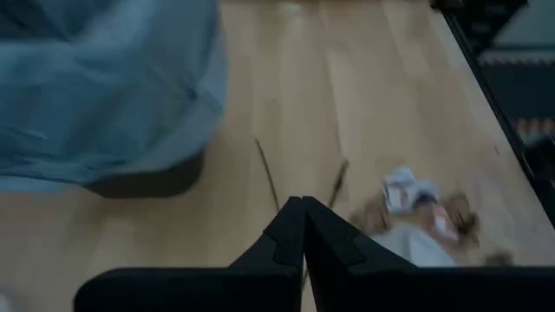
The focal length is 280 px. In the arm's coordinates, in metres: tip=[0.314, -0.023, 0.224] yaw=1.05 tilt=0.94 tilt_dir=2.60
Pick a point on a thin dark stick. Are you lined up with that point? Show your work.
Thin dark stick: at (261, 151)
Spot straight below the gripper: (286, 294)
Error right in the picture ≈ -0.032 m
Error up in the picture ≈ 0.185 m
Picture right, in the arm's axes = (cos(yaw), sin(yaw)) = (cos(1.05), sin(1.05)) = (0.498, 0.867)
Picture up, in the arm's axes = (-sin(yaw), cos(yaw)) = (-0.867, 0.498)
Move = error right × picture right + error up × picture up = -0.032 × (0.498, 0.867) + 0.185 × (-0.867, 0.498) = (-0.176, 0.064) m
Target = tip + move = (0.314, -0.023) + (-0.176, 0.064) = (0.138, 0.041) m
Length of the move = √((-0.176)² + 0.064²) = 0.187 m
Lined up (within 0.02 m)? 0.187 ≥ 0.02, so no
